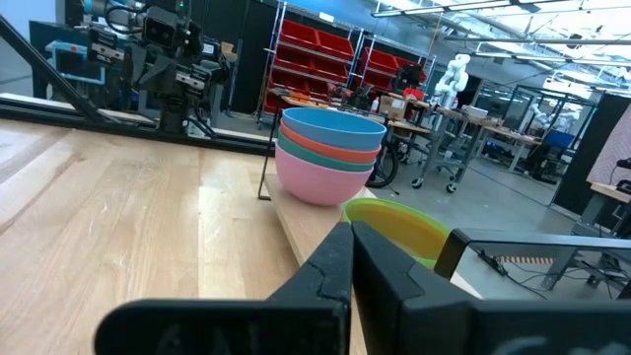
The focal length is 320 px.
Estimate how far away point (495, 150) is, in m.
6.354
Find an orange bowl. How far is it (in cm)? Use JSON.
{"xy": [360, 157], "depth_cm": 41.0}
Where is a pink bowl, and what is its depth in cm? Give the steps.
Location: (325, 186)
Edges: (276, 169), (359, 190)
Span in pixels = sqrt((359 - 276)^2 + (190 - 169)^2) = 86 px
True span ≈ 12.0 cm
Distance = focal length * true span / span in pixels = 320 * 12.0 / 86 = 44.7 cm
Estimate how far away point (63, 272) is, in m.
0.292
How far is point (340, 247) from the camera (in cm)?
8.2
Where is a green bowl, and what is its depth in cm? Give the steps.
Location: (290, 146)
Edges: (278, 140), (366, 171)
Span in pixels = sqrt((366 - 278)^2 + (171 - 140)^2) = 93 px
True span ≈ 12.6 cm
Distance = focal length * true span / span in pixels = 320 * 12.6 / 93 = 43.4 cm
